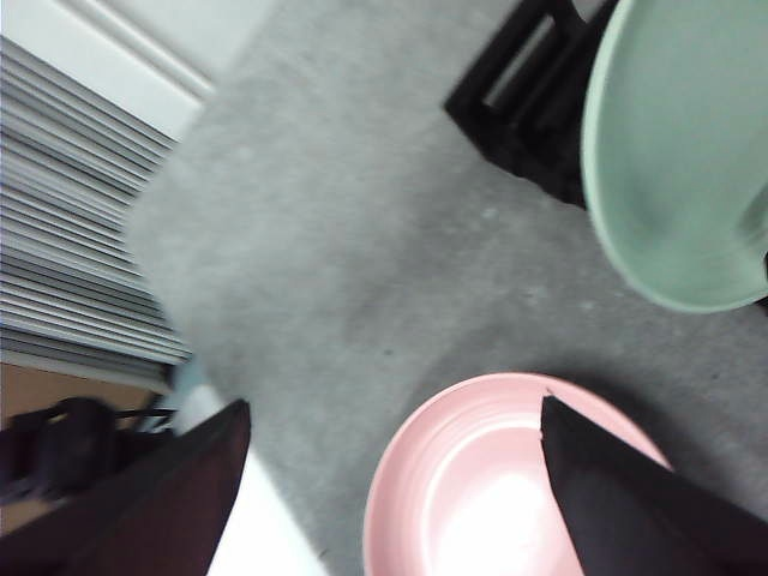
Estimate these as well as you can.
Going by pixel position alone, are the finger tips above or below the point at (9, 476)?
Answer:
Above.
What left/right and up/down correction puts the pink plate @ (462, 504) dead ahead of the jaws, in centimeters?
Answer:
Right: 4.5cm and down: 19.1cm.
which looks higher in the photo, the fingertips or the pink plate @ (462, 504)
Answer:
The fingertips.
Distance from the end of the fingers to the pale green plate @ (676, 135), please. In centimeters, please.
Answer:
Around 20.9cm.
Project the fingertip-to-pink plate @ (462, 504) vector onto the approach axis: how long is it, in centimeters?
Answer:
Around 17.6cm.
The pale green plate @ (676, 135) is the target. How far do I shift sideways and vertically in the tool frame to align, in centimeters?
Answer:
Right: 13.1cm and up: 4.6cm.
